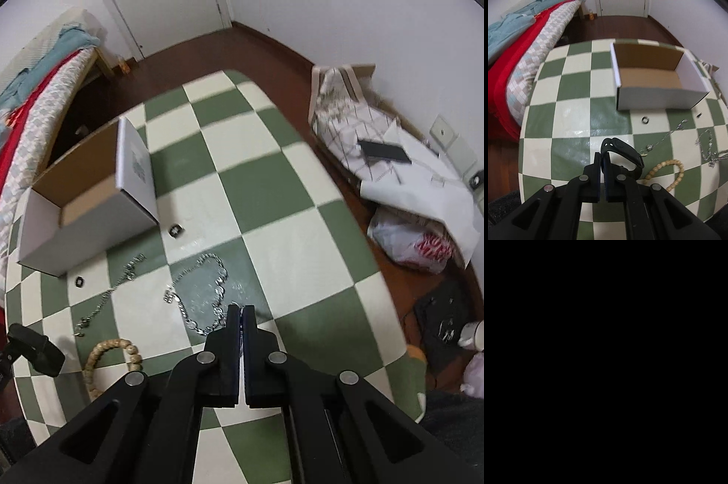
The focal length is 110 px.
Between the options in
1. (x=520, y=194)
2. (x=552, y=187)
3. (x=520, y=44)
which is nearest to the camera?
(x=552, y=187)

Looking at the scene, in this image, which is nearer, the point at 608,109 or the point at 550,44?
the point at 608,109

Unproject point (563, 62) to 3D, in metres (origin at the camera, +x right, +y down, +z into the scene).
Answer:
(-0.125, -0.166, 0.277)

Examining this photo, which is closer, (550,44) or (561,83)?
(561,83)

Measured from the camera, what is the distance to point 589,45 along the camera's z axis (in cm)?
30.2

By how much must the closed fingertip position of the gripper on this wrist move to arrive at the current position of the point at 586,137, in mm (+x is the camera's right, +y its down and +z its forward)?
(-30, -10, 70)

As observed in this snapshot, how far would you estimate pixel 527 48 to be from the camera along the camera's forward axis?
305mm

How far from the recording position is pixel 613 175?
77mm

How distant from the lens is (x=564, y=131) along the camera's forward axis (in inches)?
8.02

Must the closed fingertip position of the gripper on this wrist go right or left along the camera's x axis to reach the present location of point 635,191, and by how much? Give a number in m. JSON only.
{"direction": "right", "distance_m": 0.026}

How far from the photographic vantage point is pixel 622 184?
0.066m

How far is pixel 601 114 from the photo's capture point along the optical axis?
0.214 metres

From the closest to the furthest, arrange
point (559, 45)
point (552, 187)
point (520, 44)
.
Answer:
point (552, 187)
point (520, 44)
point (559, 45)

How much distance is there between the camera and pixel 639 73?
24.7 cm

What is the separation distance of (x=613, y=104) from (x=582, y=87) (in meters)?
0.080

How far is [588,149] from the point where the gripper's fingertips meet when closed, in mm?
68

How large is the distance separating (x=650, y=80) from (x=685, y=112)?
108 millimetres

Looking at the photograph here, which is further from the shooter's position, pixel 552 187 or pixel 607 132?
pixel 607 132

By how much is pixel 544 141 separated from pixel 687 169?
0.294m

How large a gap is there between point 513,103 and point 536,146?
0.172 m

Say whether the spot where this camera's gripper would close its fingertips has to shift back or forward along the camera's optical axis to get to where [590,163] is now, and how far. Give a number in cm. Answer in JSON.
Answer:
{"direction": "forward", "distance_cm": 5.4}

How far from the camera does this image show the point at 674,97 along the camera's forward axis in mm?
173

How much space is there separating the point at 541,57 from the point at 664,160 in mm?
501

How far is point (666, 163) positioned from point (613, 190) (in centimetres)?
15.1

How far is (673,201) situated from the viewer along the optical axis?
0.046 m

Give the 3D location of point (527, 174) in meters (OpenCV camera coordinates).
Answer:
(-0.165, 0.111, 0.171)

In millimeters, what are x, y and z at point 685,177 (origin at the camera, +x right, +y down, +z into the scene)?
(155, 109, 162)
